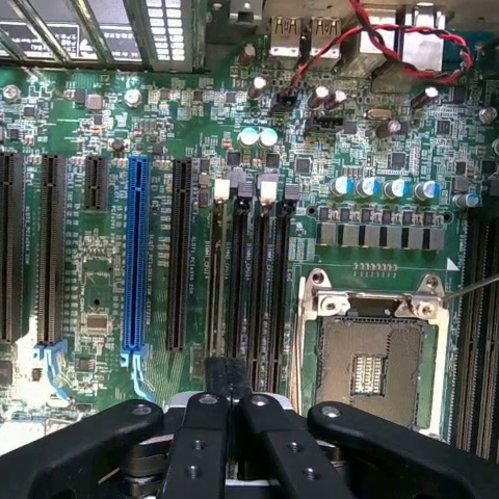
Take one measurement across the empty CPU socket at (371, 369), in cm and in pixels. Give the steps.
Physical span ≈ 4.9 cm
Edge pixels: (319, 365), (416, 374)
Apparent span = √((416 - 319)² + (374 - 365)²) = 97 px
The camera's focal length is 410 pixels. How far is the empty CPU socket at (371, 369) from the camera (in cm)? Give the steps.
Depth = focal length × physical span / apparent span = 410 × 4.9 / 97 = 20.7 cm
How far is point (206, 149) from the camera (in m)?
0.195
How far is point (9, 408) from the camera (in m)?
0.202
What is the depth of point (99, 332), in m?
0.200
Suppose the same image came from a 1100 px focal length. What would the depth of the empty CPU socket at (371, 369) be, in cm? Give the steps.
Depth = focal length × physical span / apparent span = 1100 × 4.9 / 97 = 55.6 cm
